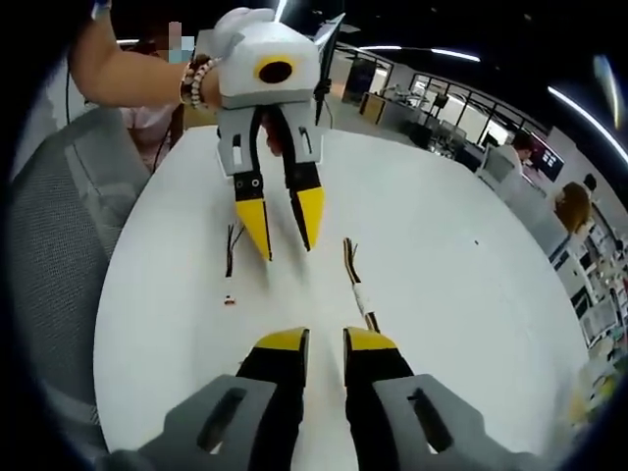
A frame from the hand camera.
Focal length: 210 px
depth at point (368, 84): 4.539 m
point (435, 327) vs point (277, 159) closest: Point (435, 327)
camera-to-point (459, 134) distance: 4.083 m
point (277, 159) distance from point (368, 84): 6.073 m
spatial distance point (435, 327) to point (297, 306): 0.153 m
depth of point (297, 306): 0.183 m
sensor-to-point (201, 356) distance: 0.128 m
estimated depth of point (307, 176): 0.159 m
